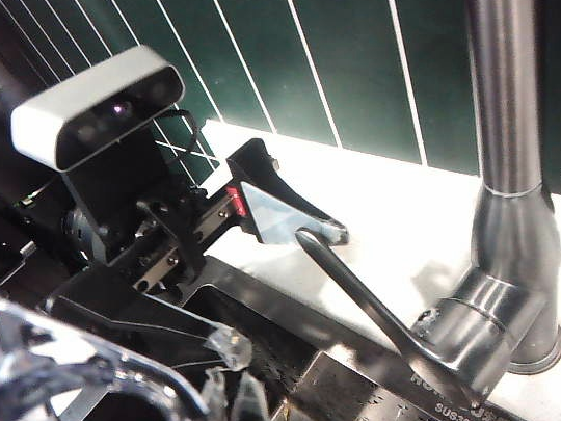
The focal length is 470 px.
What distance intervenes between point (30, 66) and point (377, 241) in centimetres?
73.3

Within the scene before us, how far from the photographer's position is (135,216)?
0.247 metres

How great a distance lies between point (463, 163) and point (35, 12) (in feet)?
1.980

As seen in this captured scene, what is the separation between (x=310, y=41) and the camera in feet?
1.107

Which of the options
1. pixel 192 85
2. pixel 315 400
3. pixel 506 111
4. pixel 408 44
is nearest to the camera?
pixel 506 111

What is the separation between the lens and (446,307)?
0.748 feet

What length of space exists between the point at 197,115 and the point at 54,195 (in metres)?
0.284

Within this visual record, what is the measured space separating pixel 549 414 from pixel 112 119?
0.275 m

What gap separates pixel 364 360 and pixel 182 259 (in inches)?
5.87

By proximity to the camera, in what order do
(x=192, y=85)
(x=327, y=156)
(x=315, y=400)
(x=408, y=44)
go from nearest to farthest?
(x=408, y=44) < (x=315, y=400) < (x=327, y=156) < (x=192, y=85)

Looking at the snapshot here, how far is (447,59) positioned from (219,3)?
19.0 cm

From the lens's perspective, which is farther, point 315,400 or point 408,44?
point 315,400

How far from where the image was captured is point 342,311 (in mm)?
358

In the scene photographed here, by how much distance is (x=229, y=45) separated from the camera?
40.4 centimetres

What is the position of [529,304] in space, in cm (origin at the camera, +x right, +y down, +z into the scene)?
(11.9, 4.5, 22.9)

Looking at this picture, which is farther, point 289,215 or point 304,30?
point 304,30

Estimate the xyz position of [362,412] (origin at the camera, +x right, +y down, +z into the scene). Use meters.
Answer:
(0.051, 0.127, 0.300)

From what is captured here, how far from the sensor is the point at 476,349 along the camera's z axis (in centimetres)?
21.4

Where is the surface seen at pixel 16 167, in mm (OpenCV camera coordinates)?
(-144, -23, 257)

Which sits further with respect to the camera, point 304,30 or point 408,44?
point 304,30

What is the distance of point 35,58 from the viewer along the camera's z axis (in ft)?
2.551

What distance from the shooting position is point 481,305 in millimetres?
224

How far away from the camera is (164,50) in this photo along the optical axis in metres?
0.481
